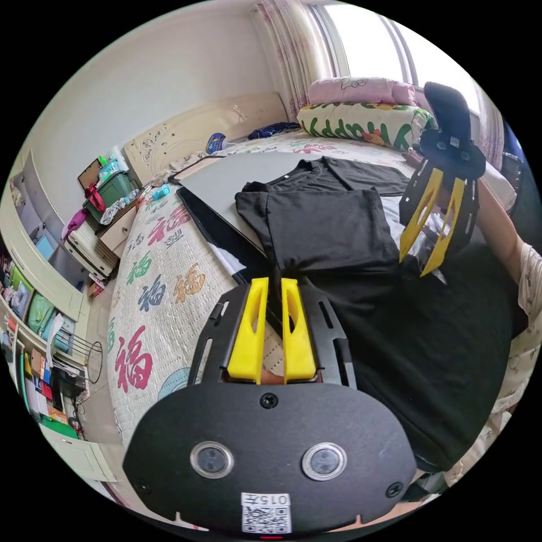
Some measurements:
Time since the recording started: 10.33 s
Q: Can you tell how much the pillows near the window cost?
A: No, I can't tell.
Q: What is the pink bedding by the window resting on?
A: The pink bedding is on top of the white bedding with green and yellow patterns.
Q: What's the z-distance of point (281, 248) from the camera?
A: 29.2 centimeters.
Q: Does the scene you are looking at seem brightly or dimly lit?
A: Brightly lit.
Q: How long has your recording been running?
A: It has been running for 10.33 seconds.
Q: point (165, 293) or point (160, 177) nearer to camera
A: Point (165, 293).
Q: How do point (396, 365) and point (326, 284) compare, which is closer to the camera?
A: Point (396, 365).
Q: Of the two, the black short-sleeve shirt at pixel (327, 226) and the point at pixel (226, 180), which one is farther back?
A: The point at pixel (226, 180).
